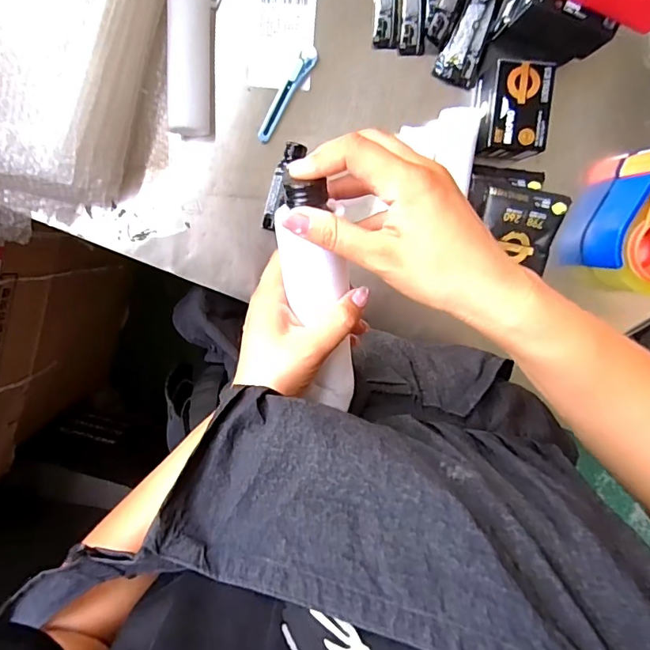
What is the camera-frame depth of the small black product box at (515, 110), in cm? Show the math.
Edge pixels: (513, 59), (513, 161)
True size across the view ≈ 12.0 cm
Size in pixels = 161 − 59 = 102 px
Focal length ≈ 470 px
Distance = focal length × true size ÷ size in pixels = 470 × 12.0 ÷ 102 = 55.3 cm
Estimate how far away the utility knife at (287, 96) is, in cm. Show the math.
Edge pixels: (314, 47), (260, 141)
True size across the view ≈ 13.5 cm
Size in pixels = √((314 − 260)² + (141 − 47)²) = 108 px
Distance = focal length × true size ÷ size in pixels = 470 × 13.5 ÷ 108 = 58.8 cm
